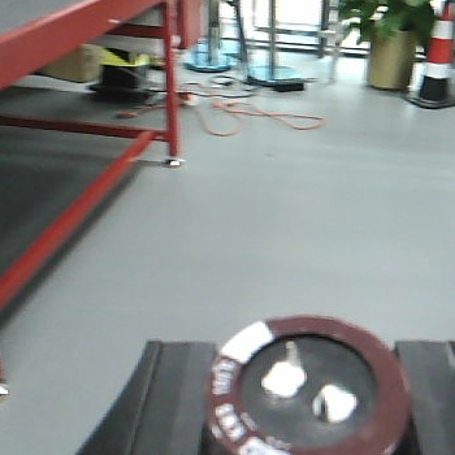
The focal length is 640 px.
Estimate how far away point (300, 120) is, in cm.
308.6
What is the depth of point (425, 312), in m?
1.822
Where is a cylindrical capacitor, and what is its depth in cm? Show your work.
Position in the image: (308, 410)
Edge pixels: (208, 430), (404, 430)
Size in pixels = 404 - 208 = 196 px
Physical size ≈ 2.8 cm
Distance from the camera = focal length * physical size / size in pixels = 640 * 2.8 / 196 = 9.1 cm
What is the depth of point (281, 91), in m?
3.414
